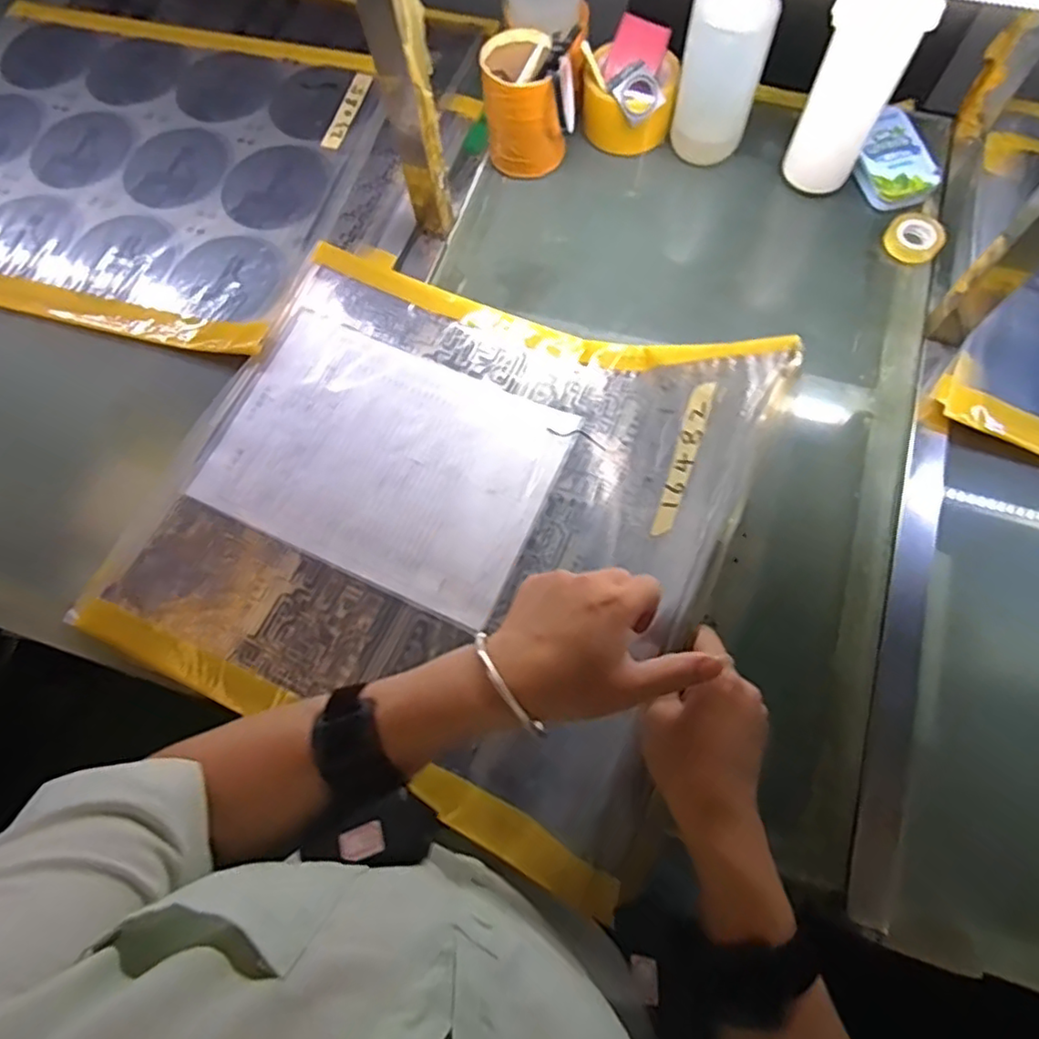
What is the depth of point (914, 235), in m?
0.608
